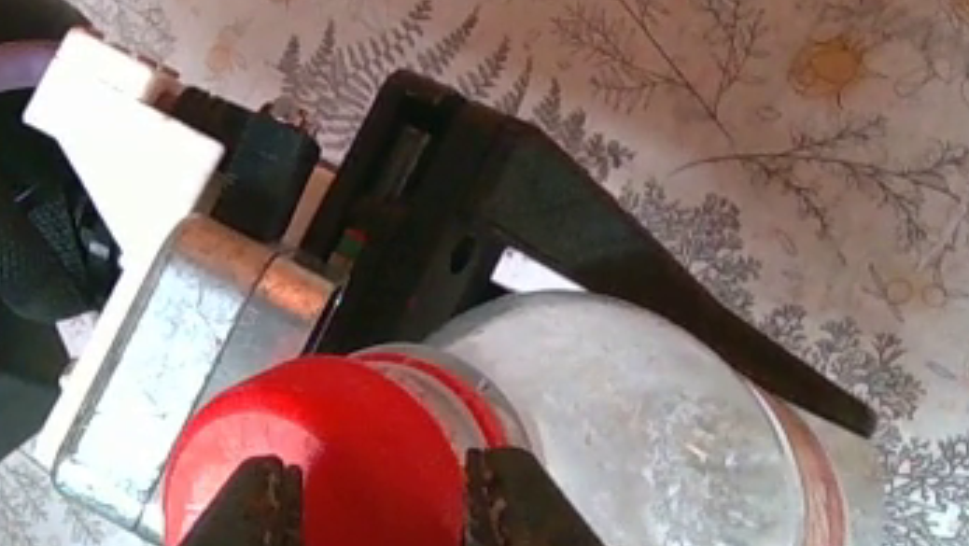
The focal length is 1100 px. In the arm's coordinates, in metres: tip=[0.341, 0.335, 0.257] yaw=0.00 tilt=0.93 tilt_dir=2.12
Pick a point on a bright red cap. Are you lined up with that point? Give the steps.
Bright red cap: pixel (382, 471)
Where the gripper would land if lowered straight down: (413, 502)
Error right in the image ≈ -0.003 m
Error up in the image ≈ 0.003 m
Image right, in the arm's axes = (cos(yaw), sin(yaw)) = (cos(0.00), sin(0.00)) = (1.000, 0.000)
Image up, in the arm's axes = (-sin(yaw), cos(yaw)) = (0.000, 1.000)
Move = error right · image right + error up · image up = -0.003 · (1.000, 0.000) + 0.003 · (0.000, 1.000) = (-0.003, 0.003) m
Goal = tip + move = (0.341, 0.335) + (-0.003, 0.003) = (0.338, 0.338) m
Length of the move = √((-0.003)² + 0.003²) = 0.004 m
Lined up (within 0.02 m)? 0.004 < 0.02, so yes
